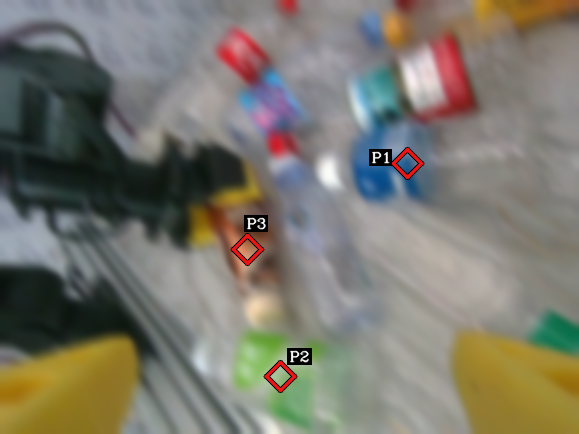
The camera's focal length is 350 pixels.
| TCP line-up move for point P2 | Left 0.3 inches / down 5.2 inches. |
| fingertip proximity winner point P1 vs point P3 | Point P1. |
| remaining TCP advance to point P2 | 4.1 inches. |
